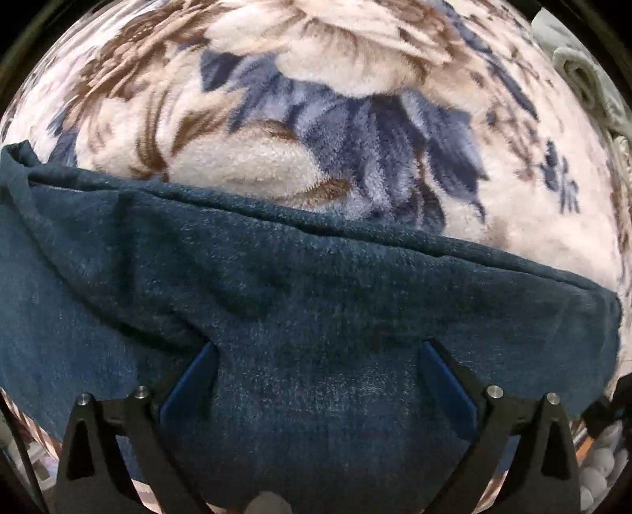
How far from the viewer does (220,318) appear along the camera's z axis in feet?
0.298

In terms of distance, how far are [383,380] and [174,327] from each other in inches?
3.62

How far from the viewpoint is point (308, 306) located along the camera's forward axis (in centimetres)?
9.1

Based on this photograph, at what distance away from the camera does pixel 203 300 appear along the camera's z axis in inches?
3.51

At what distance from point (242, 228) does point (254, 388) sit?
6.5cm

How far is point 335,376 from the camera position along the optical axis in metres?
0.092

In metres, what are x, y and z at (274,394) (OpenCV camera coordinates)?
(-0.018, 0.052, 0.089)

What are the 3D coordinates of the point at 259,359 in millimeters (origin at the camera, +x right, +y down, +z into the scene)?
(-24, 37, 91)

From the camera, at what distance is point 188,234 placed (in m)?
0.086

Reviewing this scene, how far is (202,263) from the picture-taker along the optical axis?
86mm

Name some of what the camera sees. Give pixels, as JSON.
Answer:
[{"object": "blanket", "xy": [355, 99]}]

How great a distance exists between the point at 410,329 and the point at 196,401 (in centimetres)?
9.4

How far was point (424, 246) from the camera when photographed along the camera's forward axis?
9.3 cm

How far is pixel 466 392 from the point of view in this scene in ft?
0.206

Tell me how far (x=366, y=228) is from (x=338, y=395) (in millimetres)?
69
